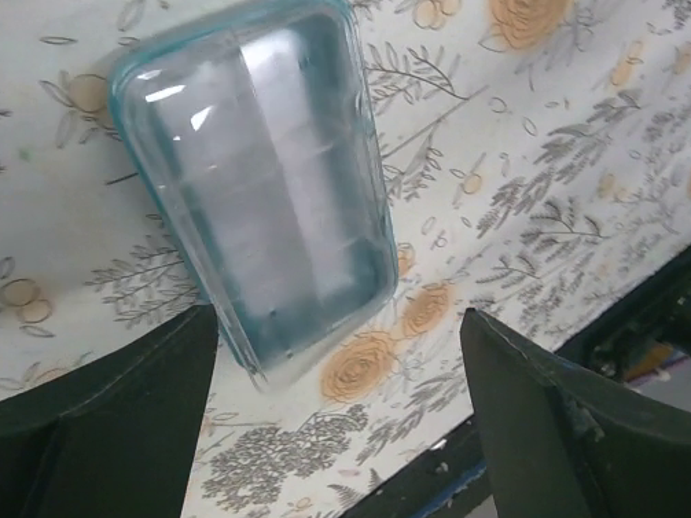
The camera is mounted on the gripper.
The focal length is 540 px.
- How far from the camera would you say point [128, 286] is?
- It's about 16.8cm away.
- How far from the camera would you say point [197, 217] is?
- It's about 16.6cm away.
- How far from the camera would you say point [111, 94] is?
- It's about 13.5cm away.
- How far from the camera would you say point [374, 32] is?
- It's about 16.7cm away.
